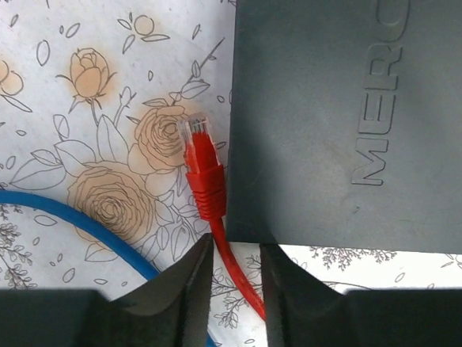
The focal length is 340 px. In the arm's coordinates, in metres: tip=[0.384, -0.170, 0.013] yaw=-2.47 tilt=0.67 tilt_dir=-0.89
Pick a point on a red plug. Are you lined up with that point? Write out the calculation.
Red plug: pixel (205, 174)
Going straight down, the gripper lands at: (238, 234)
Gap right in the image ≈ -0.013 m
Gap up in the image ≈ 0.029 m
Image right, in the arm's axes = (cos(yaw), sin(yaw)) = (cos(-2.47), sin(-2.47)) = (-0.783, -0.622)
Image up, in the arm's axes = (-sin(yaw), cos(yaw)) = (0.622, -0.783)
Move = gap right × image right + gap up × image up = -0.013 × (-0.783, -0.622) + 0.029 × (0.622, -0.783) = (0.028, -0.015) m
Target = tip + move = (0.384, -0.170) + (0.028, -0.015) = (0.412, -0.185) m
Length of the move = √(0.028² + (-0.015)²) = 0.032 m
Lined up (within 0.02 m)? 0.032 ≥ 0.02, so no
